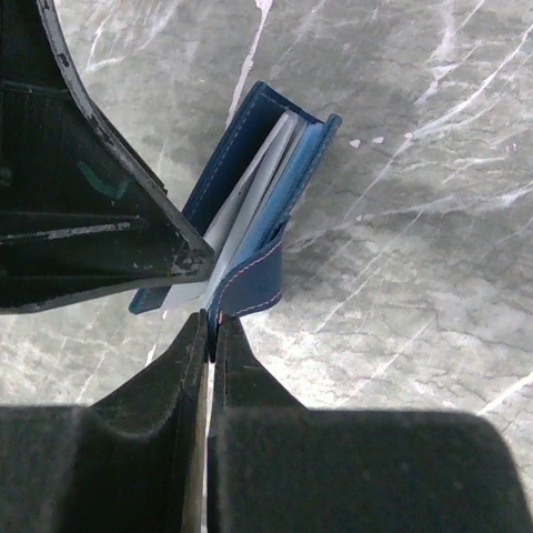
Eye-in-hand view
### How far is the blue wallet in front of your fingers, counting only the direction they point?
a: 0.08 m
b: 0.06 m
a: 0.08 m

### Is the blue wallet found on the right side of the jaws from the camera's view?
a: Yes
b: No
a: Yes

